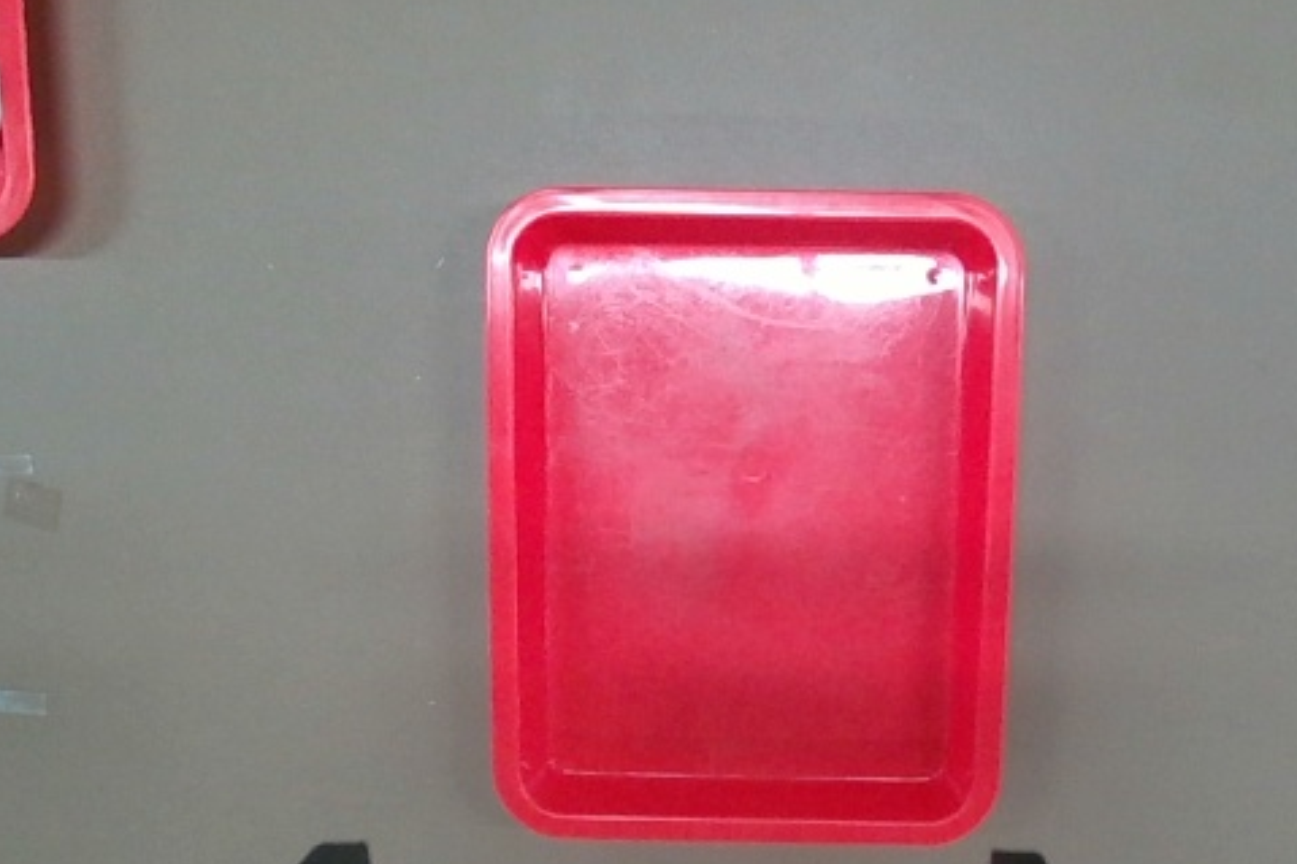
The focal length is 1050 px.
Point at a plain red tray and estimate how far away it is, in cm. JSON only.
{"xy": [756, 391], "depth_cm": 54.8}
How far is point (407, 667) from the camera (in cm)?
57.1
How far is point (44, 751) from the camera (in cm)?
57.8
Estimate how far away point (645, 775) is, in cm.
57.3
